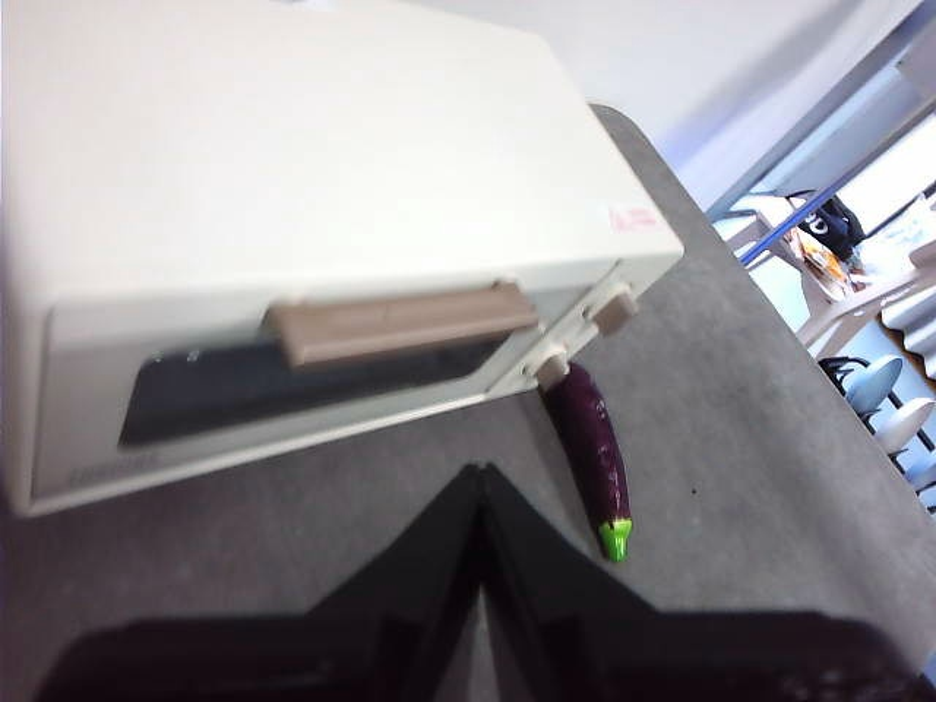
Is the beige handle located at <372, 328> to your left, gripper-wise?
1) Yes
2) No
1) Yes
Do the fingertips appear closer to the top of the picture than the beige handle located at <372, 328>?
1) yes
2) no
2) no
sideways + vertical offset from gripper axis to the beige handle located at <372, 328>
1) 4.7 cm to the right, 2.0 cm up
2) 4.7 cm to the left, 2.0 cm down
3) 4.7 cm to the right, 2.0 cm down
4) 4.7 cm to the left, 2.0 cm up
2) 4.7 cm to the left, 2.0 cm down
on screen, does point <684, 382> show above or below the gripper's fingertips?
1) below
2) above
2) above
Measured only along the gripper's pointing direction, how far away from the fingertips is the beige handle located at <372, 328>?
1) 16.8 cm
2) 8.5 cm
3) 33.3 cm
1) 16.8 cm
